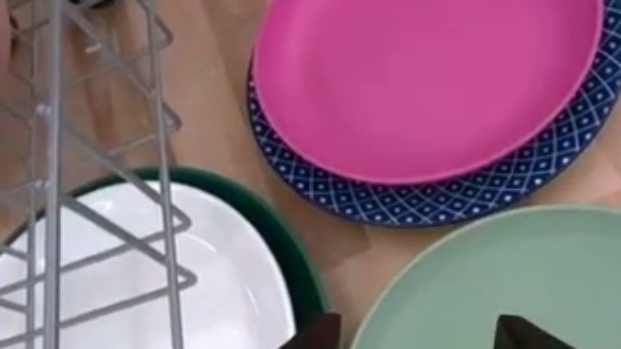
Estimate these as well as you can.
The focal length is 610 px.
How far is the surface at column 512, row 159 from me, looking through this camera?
0.307 metres
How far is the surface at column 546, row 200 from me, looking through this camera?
0.314 metres
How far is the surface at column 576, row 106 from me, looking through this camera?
0.306 metres
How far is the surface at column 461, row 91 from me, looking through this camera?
0.346 metres
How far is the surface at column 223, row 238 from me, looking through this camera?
0.343 metres
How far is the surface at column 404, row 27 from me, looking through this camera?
0.379 metres
